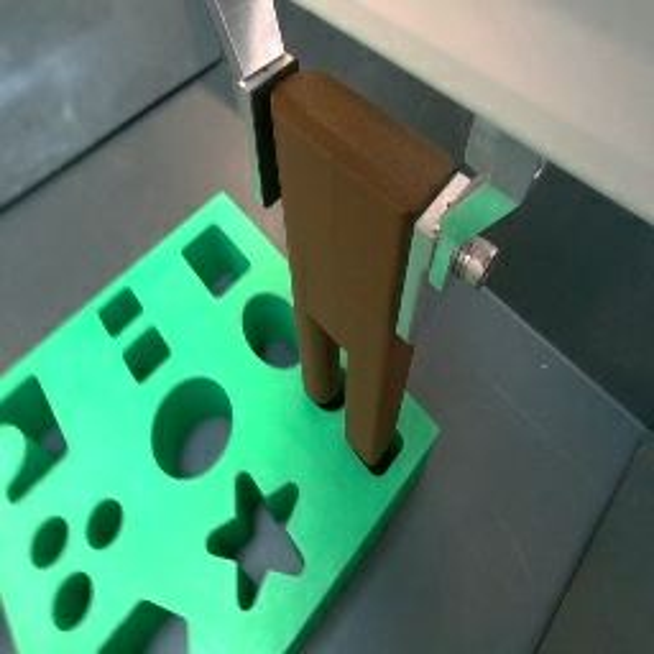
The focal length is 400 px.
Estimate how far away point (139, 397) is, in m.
0.264
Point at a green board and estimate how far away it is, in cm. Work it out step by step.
Location: (72, 568)
Opposite edges: (47, 340), (308, 627)
Apparent size = √((308 - 47)² + (627 - 340)²) = 388 px
Physical size ≈ 23.4 cm
Distance from the camera = focal length × physical size / apparent size = 400 × 23.4 / 388 = 24.1 cm
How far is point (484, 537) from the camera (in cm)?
26.5
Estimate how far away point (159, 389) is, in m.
0.266
